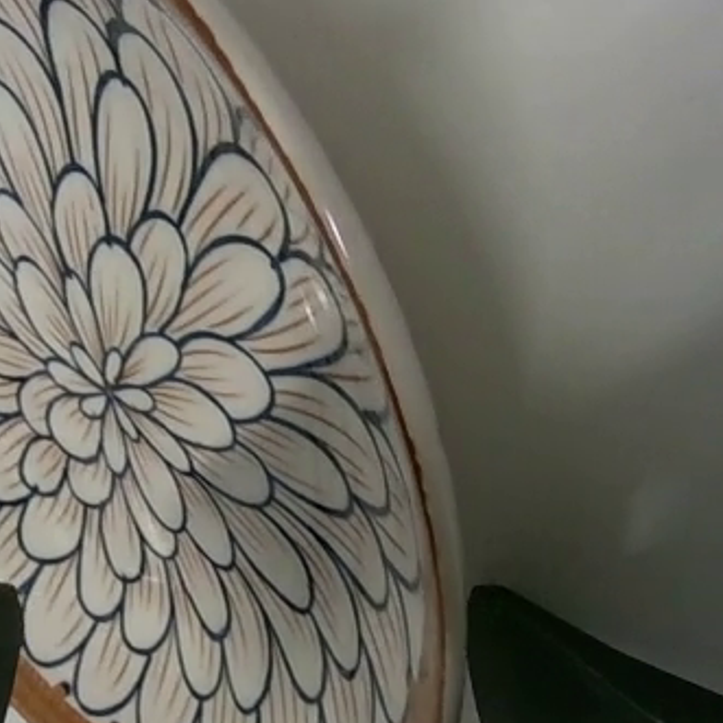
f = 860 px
how far left or right do the fingers have to go to be in line with the plate near [84, 302]
In centimeters, please. left 3.2 cm
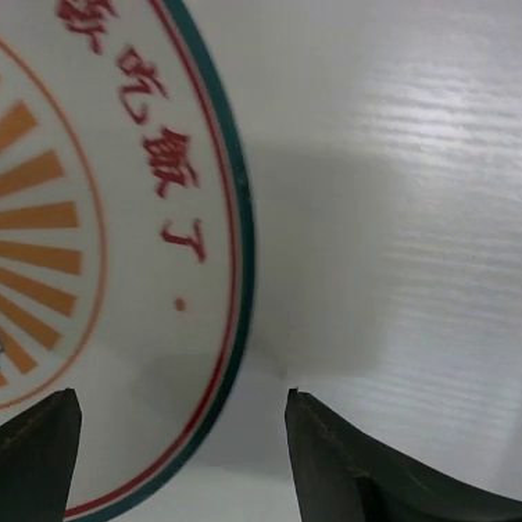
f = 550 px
how far left or right do the fingers have to go to be in line with the plate near [2, 201]
In centimeters, please. left 4.7 cm
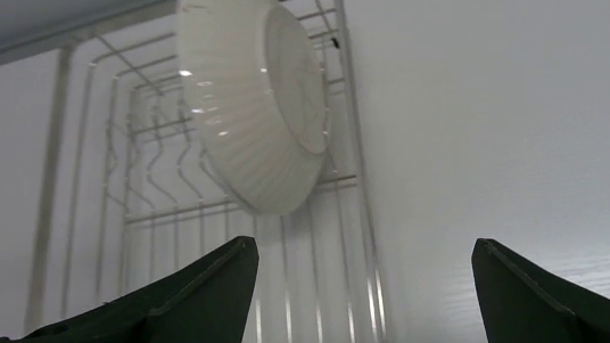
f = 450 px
how far left or right do the fingers have to go to be in line with the plate near [250, 70]
In centimeters, please. left 7.7 cm
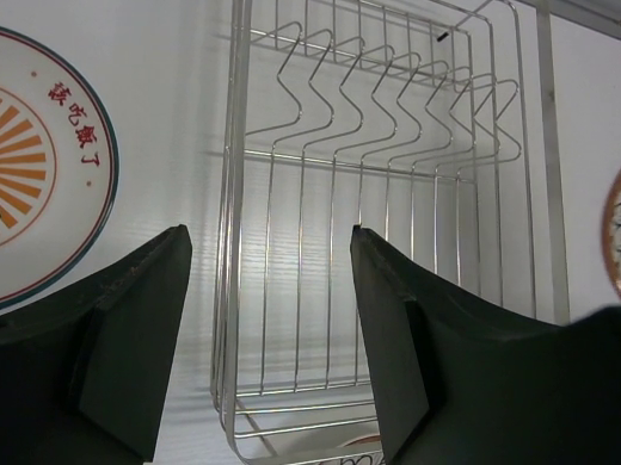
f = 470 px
how far left or right do the fingers have to go to be in line with the plate near [12, 167]
In centimeters, please. left 18.7 cm
